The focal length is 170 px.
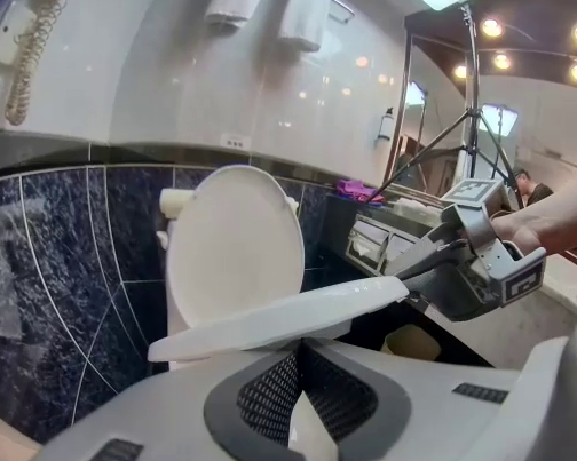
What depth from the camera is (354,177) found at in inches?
30.37

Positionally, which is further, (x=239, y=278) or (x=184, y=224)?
(x=239, y=278)

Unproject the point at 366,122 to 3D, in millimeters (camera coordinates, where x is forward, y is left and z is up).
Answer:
(699, -348, 503)

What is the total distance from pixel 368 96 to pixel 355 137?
0.217 metres

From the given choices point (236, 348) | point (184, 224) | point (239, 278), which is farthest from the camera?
point (239, 278)

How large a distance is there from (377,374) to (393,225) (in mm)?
501

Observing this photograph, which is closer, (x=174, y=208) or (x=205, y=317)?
(x=205, y=317)

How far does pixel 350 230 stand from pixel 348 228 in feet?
0.055

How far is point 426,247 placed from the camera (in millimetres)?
168

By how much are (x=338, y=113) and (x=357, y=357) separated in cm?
80.3

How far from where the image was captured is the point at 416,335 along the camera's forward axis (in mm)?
612

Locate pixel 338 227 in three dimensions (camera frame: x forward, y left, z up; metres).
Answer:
(0.685, -0.200, 0.016)

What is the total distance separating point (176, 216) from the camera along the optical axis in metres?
0.429

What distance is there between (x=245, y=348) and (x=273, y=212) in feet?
1.273

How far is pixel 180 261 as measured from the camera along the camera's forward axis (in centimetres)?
35.6

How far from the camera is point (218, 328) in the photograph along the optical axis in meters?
0.087

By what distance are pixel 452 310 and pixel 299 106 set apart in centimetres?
71.2

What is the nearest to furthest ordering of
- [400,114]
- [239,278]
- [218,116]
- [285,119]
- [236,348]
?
[236,348], [239,278], [218,116], [285,119], [400,114]

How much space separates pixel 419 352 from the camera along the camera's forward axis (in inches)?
22.49

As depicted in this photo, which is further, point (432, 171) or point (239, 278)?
point (432, 171)

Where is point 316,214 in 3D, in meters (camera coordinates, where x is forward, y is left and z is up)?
(0.751, -0.121, 0.071)

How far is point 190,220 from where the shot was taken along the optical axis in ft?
1.190

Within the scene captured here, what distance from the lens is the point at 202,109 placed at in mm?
459
